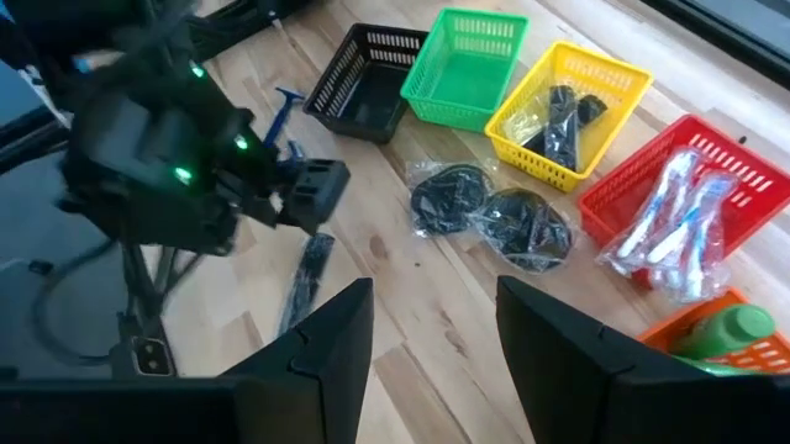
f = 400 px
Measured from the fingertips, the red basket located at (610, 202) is 36.7cm away.
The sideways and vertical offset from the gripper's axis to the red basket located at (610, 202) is 20.4cm right and 6.9cm down.
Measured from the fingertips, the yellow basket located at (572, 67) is 44.2cm away.
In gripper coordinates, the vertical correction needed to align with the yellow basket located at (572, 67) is 6.3cm up.
